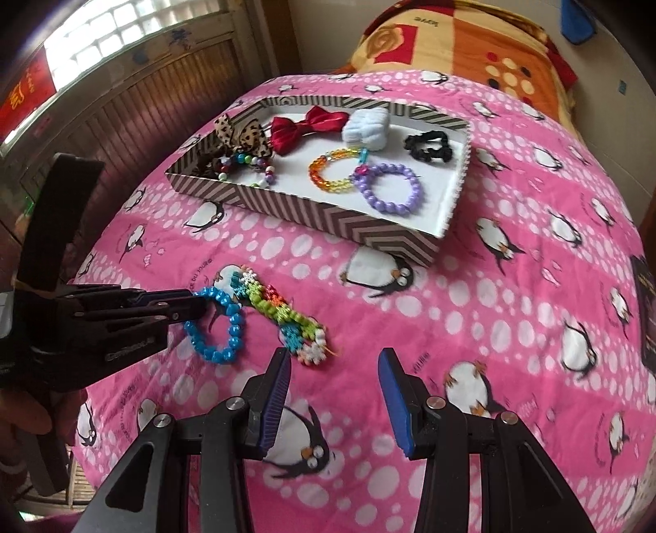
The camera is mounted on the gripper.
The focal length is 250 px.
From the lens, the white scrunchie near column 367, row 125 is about 23.0 centimetres away.
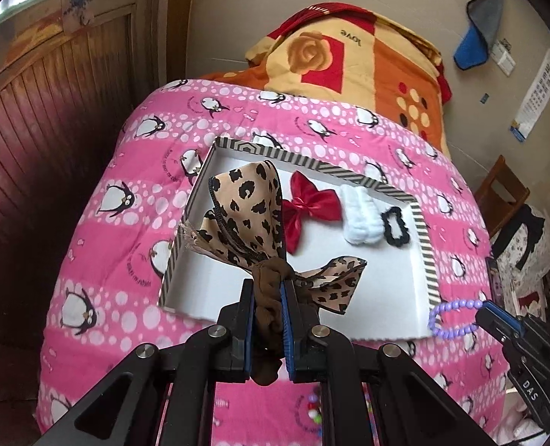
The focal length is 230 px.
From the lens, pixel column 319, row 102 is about 40.6 centimetres away.
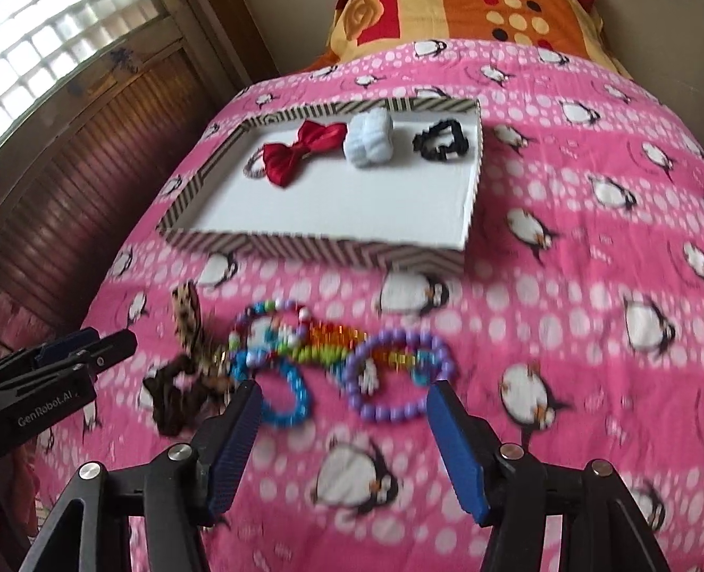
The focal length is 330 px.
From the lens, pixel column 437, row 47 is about 39.4 centimetres away.
